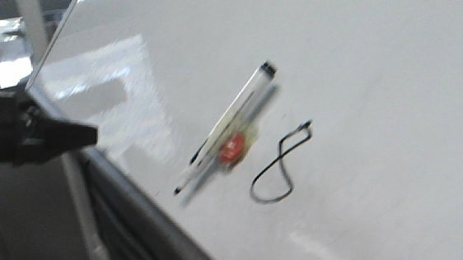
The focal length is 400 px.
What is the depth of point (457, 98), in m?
0.246
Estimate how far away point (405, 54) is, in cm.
27.9
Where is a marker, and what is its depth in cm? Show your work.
Pixel: (251, 95)
Opposite edges: (179, 192), (273, 66)
Apparent size = √((273 − 179)² + (192 − 66)²) = 157 px
Real size ≈ 14.8 cm
Depth = focal length × real size / apparent size = 400 × 14.8 / 157 = 37.7 cm
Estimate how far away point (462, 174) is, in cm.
23.0
